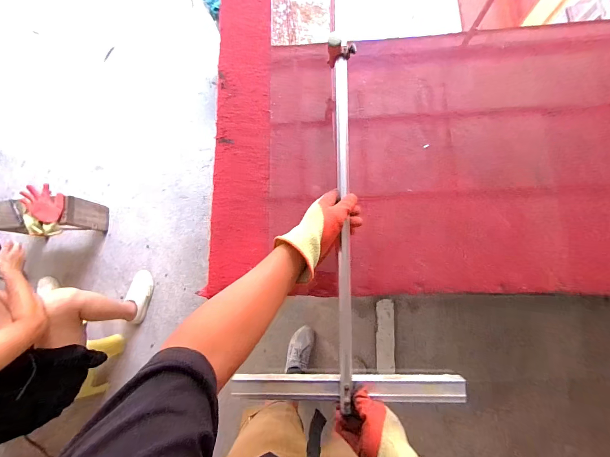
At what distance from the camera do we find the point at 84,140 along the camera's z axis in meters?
1.72

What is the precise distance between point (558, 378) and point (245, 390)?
65.76 inches

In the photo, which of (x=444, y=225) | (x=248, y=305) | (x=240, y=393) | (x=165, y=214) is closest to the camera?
(x=248, y=305)

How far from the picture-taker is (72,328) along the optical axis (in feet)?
3.54

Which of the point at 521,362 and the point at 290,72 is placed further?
the point at 521,362

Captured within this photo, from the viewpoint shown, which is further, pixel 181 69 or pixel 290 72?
pixel 181 69

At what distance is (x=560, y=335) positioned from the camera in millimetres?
1404

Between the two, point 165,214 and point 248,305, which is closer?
point 248,305

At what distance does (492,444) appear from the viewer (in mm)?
1416

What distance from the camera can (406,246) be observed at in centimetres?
62.5

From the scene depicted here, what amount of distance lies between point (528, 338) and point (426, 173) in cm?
136.0

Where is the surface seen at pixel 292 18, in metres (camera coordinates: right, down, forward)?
(-0.032, -0.559, 0.749)

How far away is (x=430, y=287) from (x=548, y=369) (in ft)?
4.55

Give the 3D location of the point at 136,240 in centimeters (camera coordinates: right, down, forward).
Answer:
(-91.8, 6.7, 153.7)

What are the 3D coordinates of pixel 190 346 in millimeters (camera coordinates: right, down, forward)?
(-141, 146, 348)

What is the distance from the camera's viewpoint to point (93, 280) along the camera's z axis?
1486mm

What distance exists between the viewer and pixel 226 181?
2.207 feet

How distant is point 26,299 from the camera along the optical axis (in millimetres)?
927

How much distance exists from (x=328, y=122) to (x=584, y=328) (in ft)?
5.54

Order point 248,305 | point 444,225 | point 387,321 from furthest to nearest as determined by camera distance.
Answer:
point 387,321 → point 444,225 → point 248,305

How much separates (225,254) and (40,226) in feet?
3.88

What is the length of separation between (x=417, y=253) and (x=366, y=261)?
11.3 centimetres

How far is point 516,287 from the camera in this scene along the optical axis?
0.61 metres
